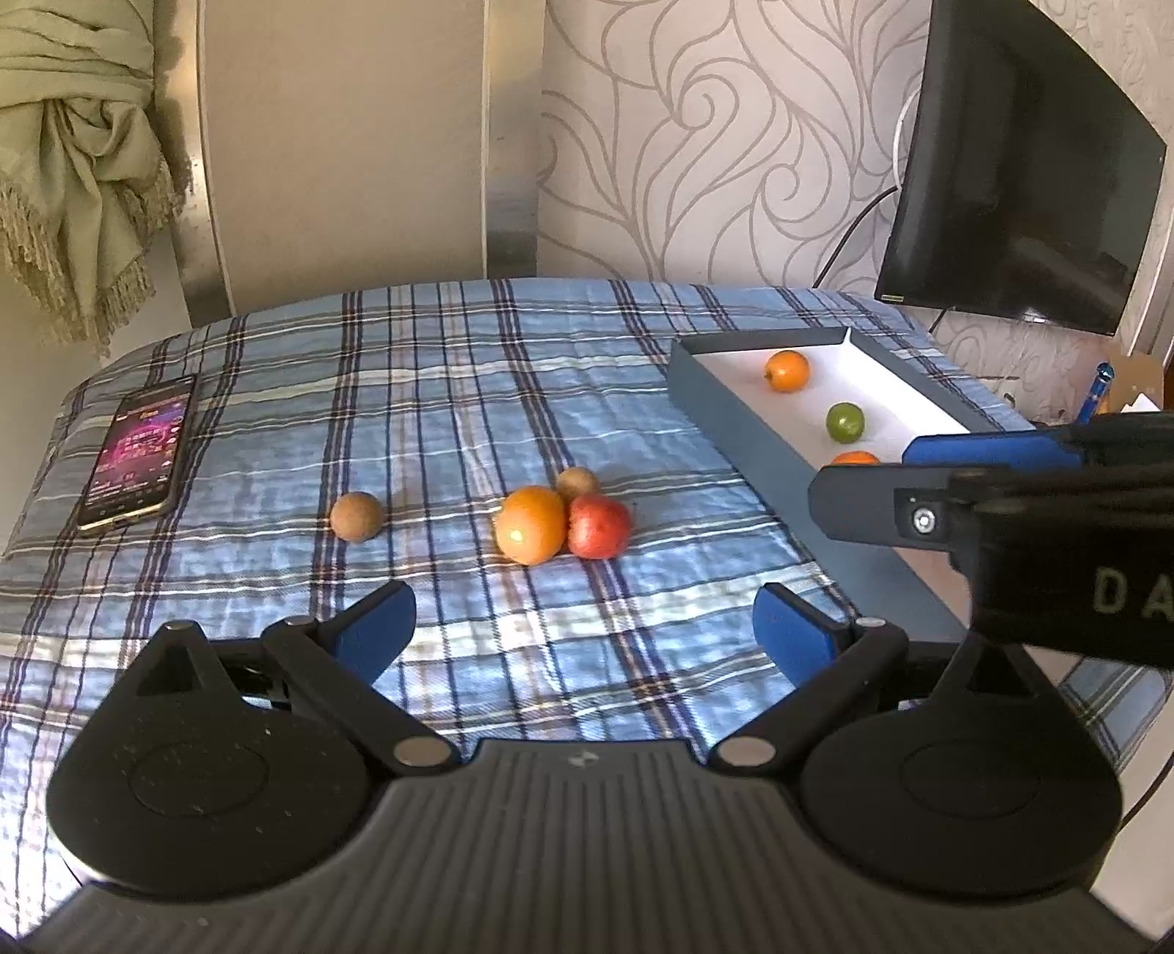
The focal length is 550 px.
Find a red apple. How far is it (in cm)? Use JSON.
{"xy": [600, 525], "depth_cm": 23.8}
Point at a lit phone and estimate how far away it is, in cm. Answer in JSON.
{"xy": [140, 452], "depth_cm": 27.7}
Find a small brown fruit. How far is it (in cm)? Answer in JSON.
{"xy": [577, 485], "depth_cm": 26.6}
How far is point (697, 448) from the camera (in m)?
0.325
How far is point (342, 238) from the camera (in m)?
0.483
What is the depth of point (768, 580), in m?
0.246
